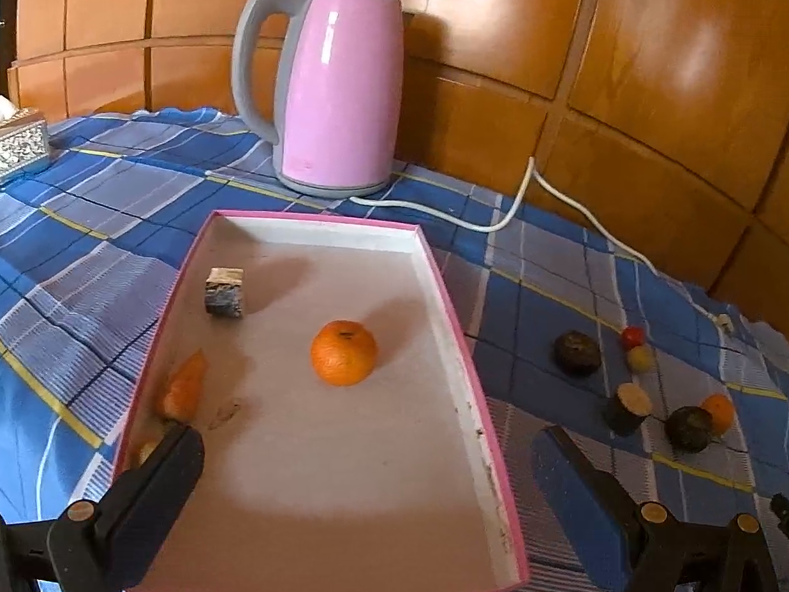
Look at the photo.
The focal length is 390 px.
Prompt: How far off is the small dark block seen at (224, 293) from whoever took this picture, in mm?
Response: Approximately 243 mm.

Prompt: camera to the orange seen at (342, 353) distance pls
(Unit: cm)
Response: Close to 21.6 cm.

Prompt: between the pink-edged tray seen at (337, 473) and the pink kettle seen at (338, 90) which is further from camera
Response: The pink kettle lies farther out.

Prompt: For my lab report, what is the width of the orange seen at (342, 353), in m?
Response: Around 0.039 m across.

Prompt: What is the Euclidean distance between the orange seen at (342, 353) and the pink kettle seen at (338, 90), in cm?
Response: About 28.0 cm apart.

